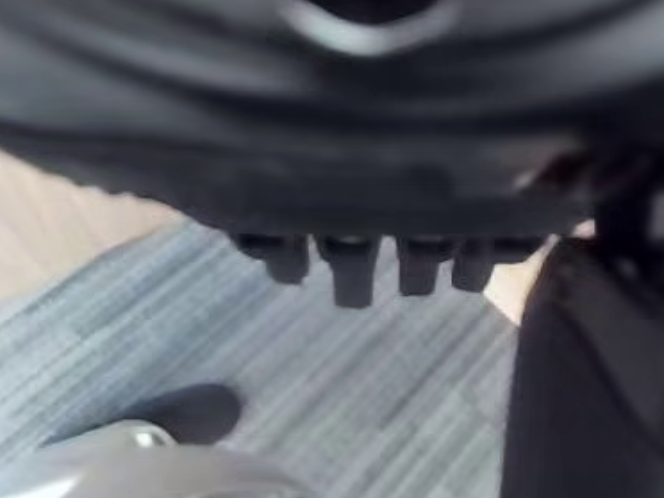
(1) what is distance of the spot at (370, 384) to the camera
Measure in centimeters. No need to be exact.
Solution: Around 57 centimeters.
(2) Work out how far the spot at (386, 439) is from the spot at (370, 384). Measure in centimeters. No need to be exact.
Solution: Around 6 centimeters.
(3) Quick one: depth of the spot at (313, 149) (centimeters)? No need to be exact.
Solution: Around 5 centimeters.
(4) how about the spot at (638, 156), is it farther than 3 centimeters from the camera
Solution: Yep.
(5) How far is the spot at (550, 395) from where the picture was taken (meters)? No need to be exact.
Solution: Around 0.05 meters.
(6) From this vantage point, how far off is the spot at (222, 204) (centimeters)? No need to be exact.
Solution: Around 7 centimeters.
